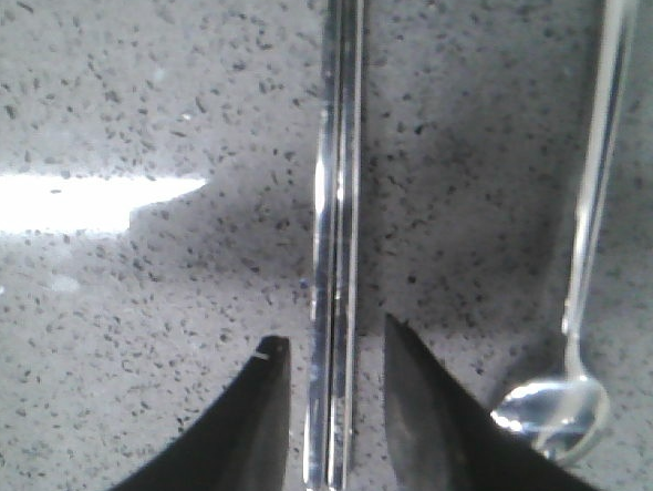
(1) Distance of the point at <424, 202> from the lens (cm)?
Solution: About 14.7 cm.
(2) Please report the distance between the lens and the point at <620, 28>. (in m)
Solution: That's 0.137 m.
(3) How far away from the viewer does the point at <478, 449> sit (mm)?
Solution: That's 72 mm.
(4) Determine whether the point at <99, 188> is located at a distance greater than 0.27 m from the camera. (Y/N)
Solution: N
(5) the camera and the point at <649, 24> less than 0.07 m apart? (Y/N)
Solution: N
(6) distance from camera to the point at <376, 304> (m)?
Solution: 0.155 m or so.
